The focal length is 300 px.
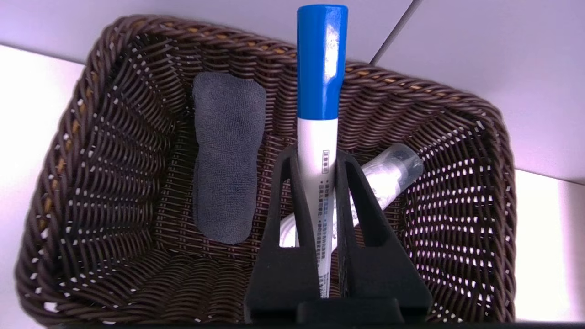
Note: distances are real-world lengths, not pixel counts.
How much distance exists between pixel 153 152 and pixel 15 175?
0.130 meters

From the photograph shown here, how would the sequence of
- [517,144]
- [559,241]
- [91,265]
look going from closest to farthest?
[91,265], [517,144], [559,241]

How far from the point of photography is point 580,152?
0.282 metres

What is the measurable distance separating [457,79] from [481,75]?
0.048ft

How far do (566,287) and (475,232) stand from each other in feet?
0.649

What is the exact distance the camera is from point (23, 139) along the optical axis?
26.8 centimetres

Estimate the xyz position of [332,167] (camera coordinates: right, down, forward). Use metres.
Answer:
(0.016, 0.001, 0.117)

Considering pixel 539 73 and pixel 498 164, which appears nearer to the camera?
pixel 539 73

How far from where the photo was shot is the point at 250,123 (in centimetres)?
22.5

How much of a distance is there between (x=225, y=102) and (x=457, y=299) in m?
0.227

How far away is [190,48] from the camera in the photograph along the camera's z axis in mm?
209

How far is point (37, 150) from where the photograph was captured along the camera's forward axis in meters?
0.267

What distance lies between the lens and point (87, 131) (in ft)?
0.578

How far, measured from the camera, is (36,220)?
157 millimetres

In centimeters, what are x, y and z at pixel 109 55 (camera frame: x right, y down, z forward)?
(-11.6, -7.0, 18.4)

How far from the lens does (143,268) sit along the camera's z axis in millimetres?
213

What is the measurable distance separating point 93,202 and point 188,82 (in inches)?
4.51

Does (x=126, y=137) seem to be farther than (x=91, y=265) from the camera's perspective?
Yes

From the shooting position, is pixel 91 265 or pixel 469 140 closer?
pixel 91 265

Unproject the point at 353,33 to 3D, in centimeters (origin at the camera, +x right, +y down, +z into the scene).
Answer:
(3.9, -8.6, 19.0)

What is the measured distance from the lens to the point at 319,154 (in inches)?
4.49

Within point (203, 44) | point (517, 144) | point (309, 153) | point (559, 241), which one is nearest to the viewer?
point (309, 153)
